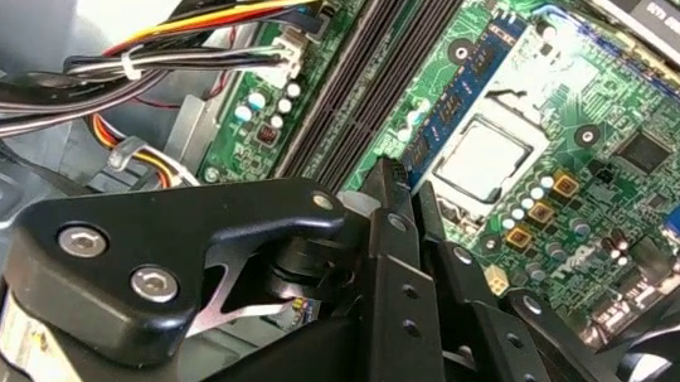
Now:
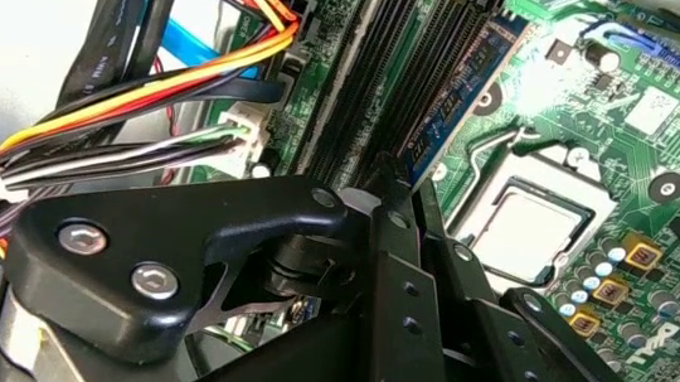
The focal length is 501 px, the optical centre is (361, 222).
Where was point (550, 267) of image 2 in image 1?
[498, 189]
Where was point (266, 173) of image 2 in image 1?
[298, 89]
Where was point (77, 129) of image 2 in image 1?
[187, 31]
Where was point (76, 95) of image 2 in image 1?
[189, 8]
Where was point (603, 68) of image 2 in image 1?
[546, 39]
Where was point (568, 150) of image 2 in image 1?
[518, 98]
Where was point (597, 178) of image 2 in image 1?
[537, 122]
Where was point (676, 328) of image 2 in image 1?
[589, 250]
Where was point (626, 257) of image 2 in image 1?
[554, 185]
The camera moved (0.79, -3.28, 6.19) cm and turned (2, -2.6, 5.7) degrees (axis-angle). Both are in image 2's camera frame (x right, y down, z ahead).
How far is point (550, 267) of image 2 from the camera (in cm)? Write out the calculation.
In image 1: (498, 189)
Lens distortion: small
Corrected for the turn = (498, 189) rotated by (-2, 2.6, -5.7) degrees = (519, 191)
Parallax in y = 191 - 267 = -76 px
Pixels from centre = 191 - 222 = -31 px
Depth = (focal length × move down - pixels from centre × move ahead) / parallax = (501 × (-3.28) - (-31) × 6.19) / (-76) = (-1643.28 - (-191.89)) / (-76) = -1451.39 / (-76) = 19.1 cm
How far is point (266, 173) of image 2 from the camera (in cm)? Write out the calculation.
In image 1: (298, 89)
Lens distortion: small
Corrected for the turn = (298, 89) rotated by (-2, 2.6, -5.7) degrees = (310, 114)
Parallax in y = 114 - 173 = -59 px
Pixels from centre = 114 - 222 = -108 px
Depth = (focal length × move down - pixels from centre × move ahead) / parallax = (501 × (-3.28) - (-108) × 6.19) / (-59) = (-1643.28 - (-668.52)) / (-59) = -974.76 / (-59) = 16.5 cm
